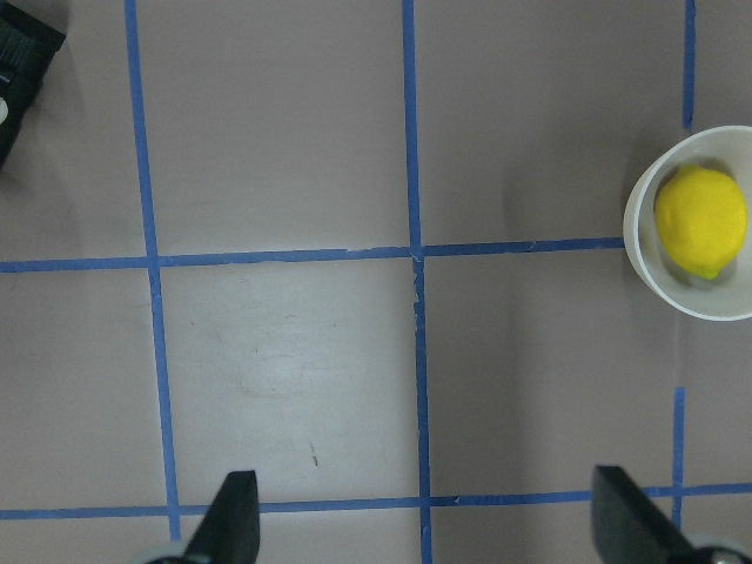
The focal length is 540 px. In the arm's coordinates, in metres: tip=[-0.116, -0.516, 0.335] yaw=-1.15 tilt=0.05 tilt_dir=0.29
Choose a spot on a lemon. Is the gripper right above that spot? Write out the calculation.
Lemon: at (700, 206)
Going straight down, the gripper lands at: (393, 321)
Error right in the picture ~ 0.246 m
Error up in the picture ~ 0.096 m
Picture right, in the arm's axes = (cos(yaw), sin(yaw)) = (cos(-1.15), sin(-1.15)) = (0.408, -0.913)
Picture up, in the arm's axes = (-sin(yaw), cos(yaw)) = (0.913, 0.408)
Move = error right * picture right + error up * picture up = 0.246 * (0.408, -0.913) + 0.096 * (0.913, 0.408) = (0.188, -0.185) m
Target = tip + move = (-0.116, -0.516) + (0.188, -0.185) = (0.072, -0.701) m
Distance to move = sqrt(0.188**2 + (-0.185)**2) = 0.264 m
Lined up (within 0.02 m)? 0.264 >= 0.02, so no
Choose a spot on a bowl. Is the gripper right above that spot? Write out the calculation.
Bowl: at (722, 149)
Going straight down, the gripper lands at: (393, 321)
Error right in the picture ~ 0.272 m
Error up in the picture ~ 0.143 m
Picture right, in the arm's axes = (cos(yaw), sin(yaw)) = (cos(-1.15), sin(-1.15)) = (0.408, -0.913)
Picture up, in the arm's axes = (-sin(yaw), cos(yaw)) = (0.913, 0.408)
Move = error right * picture right + error up * picture up = 0.272 * (0.408, -0.913) + 0.143 * (0.913, 0.408) = (0.242, -0.190) m
Target = tip + move = (-0.116, -0.516) + (0.242, -0.190) = (0.126, -0.706) m
Distance to move = sqrt(0.242**2 + (-0.190)**2) = 0.308 m
Lined up (within 0.02 m)? 0.308 >= 0.02, so no
